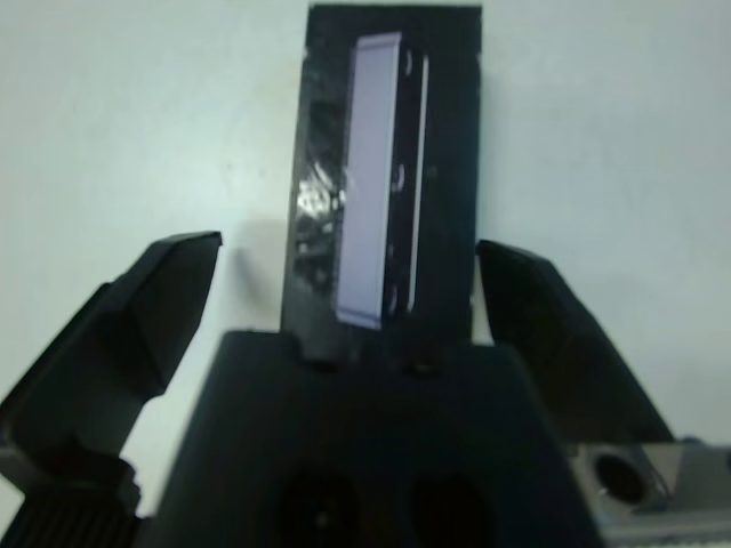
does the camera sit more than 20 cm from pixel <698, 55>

no

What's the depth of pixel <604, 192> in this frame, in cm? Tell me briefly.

Approximately 12.1 cm.

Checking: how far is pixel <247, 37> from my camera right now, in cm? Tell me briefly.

Depth: 13.7 cm.

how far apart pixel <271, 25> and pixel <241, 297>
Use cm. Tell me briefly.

Approximately 11.1 cm.

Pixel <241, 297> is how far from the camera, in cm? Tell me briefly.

It's roughly 13.0 cm from the lens.

